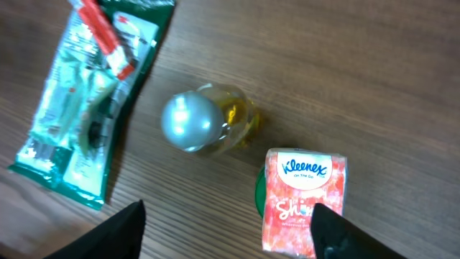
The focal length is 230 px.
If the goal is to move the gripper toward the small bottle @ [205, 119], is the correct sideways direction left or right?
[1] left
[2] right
1
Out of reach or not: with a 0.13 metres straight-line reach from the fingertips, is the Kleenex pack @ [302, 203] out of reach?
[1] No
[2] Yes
1
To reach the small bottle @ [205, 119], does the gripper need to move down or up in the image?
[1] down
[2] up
2
